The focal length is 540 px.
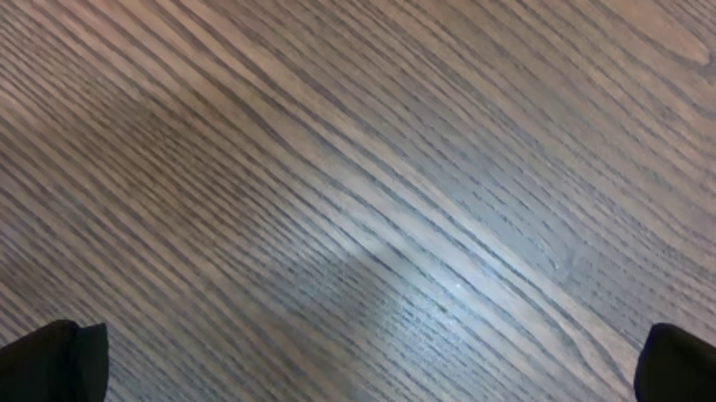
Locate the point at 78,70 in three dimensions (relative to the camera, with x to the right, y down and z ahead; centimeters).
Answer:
(-9.4, -4.4, 17.5)

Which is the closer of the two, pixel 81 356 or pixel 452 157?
pixel 81 356

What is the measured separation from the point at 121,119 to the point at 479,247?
0.132 metres

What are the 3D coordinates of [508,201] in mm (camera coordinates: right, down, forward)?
(56, 0, 199)

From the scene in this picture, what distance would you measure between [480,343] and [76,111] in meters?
0.159

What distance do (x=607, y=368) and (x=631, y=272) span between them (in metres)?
0.036

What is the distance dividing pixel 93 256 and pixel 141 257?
0.58 inches

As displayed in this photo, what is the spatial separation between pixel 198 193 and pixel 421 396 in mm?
102

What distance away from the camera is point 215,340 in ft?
0.578

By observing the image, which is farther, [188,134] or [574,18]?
[574,18]

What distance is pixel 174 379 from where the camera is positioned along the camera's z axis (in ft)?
0.568

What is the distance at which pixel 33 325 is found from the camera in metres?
0.167

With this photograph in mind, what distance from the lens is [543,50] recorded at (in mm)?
208

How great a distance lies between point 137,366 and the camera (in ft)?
0.562

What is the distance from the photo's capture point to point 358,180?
189mm

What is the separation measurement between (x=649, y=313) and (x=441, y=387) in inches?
3.38

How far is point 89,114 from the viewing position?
0.574ft

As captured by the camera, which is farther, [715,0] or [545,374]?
[715,0]

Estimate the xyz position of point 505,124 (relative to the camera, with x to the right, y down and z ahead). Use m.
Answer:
(0.056, -0.029, 0.202)

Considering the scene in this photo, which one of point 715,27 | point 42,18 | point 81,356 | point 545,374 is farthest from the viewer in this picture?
point 715,27

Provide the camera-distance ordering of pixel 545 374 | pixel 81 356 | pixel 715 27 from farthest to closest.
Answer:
pixel 715 27
pixel 545 374
pixel 81 356

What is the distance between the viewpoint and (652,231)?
0.686 feet

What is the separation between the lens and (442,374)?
18.9cm
